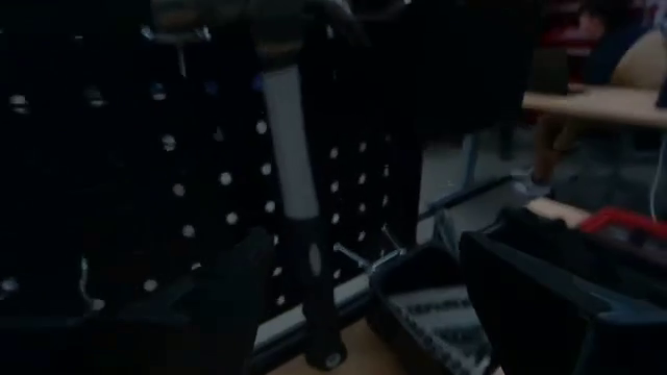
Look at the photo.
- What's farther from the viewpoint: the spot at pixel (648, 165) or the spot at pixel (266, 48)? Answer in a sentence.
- Between the spot at pixel (266, 48) and the spot at pixel (648, 165), the one that lies farther from the camera is the spot at pixel (648, 165).
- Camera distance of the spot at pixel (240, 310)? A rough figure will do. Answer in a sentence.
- The spot at pixel (240, 310) sits 79 millimetres from the camera.
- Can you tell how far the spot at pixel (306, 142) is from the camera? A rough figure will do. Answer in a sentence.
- From the lens, the spot at pixel (306, 142) is about 203 millimetres away.
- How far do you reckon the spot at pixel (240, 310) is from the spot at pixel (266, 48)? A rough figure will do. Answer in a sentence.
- The distance separating the spot at pixel (240, 310) and the spot at pixel (266, 48) is roughly 131 millimetres.
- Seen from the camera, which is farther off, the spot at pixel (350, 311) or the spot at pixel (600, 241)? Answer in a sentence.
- Of the spot at pixel (350, 311) and the spot at pixel (600, 241), the one farther from the camera is the spot at pixel (600, 241).
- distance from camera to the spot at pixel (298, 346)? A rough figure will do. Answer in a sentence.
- The camera sees the spot at pixel (298, 346) at a depth of 319 millimetres.
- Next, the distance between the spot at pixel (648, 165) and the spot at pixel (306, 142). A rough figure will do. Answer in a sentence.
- The distance from the spot at pixel (648, 165) to the spot at pixel (306, 142) is 2240 millimetres.
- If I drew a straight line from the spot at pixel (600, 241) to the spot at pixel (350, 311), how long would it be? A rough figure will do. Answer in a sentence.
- The segment joining the spot at pixel (600, 241) and the spot at pixel (350, 311) has a length of 363 millimetres.
